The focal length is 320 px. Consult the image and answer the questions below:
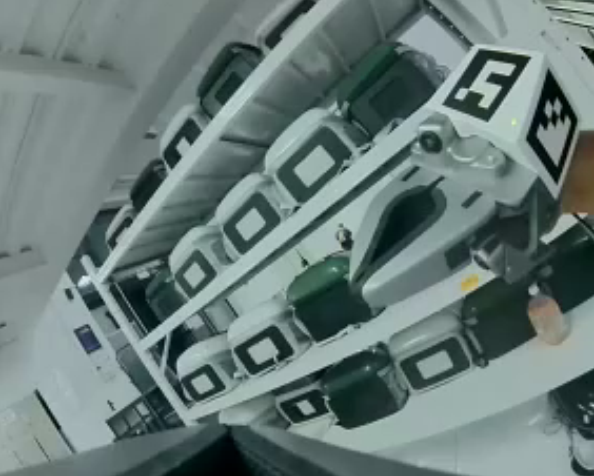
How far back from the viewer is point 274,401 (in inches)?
56.57

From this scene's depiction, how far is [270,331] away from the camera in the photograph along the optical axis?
118.7cm

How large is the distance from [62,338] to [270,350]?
4.299 meters

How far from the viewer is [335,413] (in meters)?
1.184

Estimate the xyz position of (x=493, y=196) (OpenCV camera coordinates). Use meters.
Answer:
(0.124, -0.027, 0.194)

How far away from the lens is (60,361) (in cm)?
345.7

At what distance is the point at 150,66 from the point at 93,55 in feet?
1.125

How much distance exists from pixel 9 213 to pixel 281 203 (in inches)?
89.77

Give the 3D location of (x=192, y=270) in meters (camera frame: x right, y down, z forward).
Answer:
(-0.446, 0.137, 1.312)

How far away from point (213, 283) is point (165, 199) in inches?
14.82

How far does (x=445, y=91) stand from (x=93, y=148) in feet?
7.360

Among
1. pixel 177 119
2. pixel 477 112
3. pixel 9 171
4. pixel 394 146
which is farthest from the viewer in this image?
pixel 9 171

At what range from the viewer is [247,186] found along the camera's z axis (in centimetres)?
116.1

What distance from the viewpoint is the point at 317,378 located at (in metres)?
1.365

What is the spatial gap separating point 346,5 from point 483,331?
1.172 meters

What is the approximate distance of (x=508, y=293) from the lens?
3.289 ft

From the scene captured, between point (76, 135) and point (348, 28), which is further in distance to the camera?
point (76, 135)

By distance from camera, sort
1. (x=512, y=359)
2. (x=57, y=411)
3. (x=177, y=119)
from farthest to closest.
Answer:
(x=57, y=411) → (x=177, y=119) → (x=512, y=359)

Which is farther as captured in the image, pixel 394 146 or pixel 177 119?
pixel 177 119

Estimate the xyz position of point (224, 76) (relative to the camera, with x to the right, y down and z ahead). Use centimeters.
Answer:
(-24.8, -60.5, 111.2)

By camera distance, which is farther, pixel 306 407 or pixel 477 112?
pixel 306 407

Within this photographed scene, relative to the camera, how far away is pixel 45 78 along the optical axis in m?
1.146

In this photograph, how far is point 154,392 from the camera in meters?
4.495
